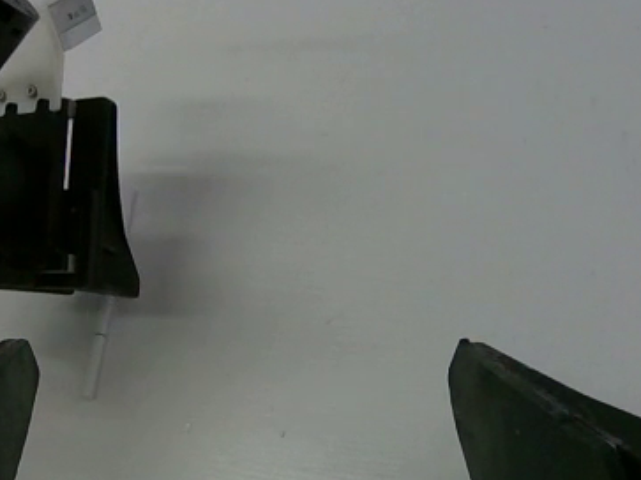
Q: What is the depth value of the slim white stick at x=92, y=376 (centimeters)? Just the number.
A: 40.7
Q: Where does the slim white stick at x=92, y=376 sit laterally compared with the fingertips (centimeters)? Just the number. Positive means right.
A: -8.6
